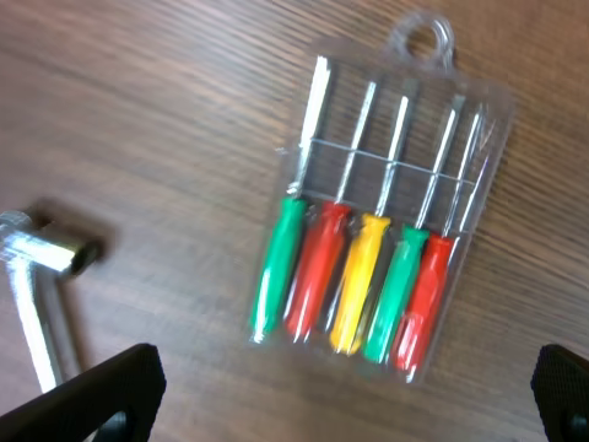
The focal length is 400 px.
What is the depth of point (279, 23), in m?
0.142
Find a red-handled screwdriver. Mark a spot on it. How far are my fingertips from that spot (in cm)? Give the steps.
Where the fingertips would meet: pixel (347, 363), depth ≈ 9.5 cm
Red-handled screwdriver: pixel (417, 321), depth ≈ 15.6 cm
Ahead = object depth - fingertip depth = 15.6 - 9.5 = 6.1 cm
Right of the fingertips ≈ 2.7 cm
Down from the fingertips ≈ 0.5 cm
Straight-line distance = √(ahead² + right² + down²) = √(6.1² + 2.7² + 0.5²) = 6.7 cm
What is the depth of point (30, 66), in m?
0.147
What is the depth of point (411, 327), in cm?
15.8
